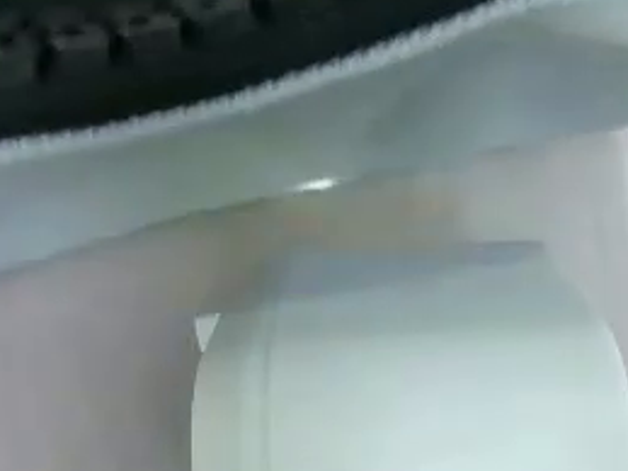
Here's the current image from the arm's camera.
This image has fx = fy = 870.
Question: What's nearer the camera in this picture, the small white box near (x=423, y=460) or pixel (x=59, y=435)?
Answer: small white box near (x=423, y=460)

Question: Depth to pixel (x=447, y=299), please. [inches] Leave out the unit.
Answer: 3.8

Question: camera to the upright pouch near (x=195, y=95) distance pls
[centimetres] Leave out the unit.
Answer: 8.8

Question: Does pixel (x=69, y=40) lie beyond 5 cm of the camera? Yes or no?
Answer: yes

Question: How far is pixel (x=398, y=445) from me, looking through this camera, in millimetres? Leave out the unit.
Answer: 83

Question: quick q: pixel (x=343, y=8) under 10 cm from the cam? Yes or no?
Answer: yes

